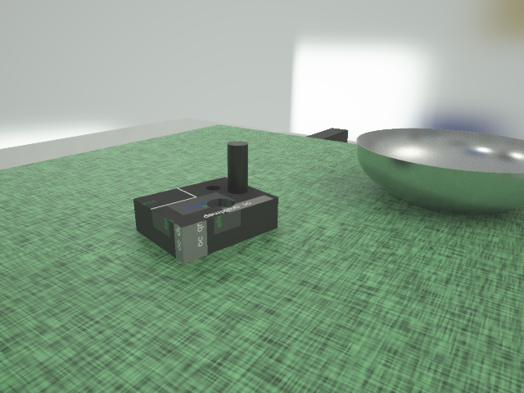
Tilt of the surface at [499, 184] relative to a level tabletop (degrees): 82 deg
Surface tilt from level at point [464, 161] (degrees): 43 deg
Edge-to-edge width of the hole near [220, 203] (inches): 1in
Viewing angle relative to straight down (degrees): 70 deg
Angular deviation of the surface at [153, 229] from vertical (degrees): 0 deg
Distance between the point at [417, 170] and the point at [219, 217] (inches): 8in
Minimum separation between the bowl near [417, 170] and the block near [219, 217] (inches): 5in
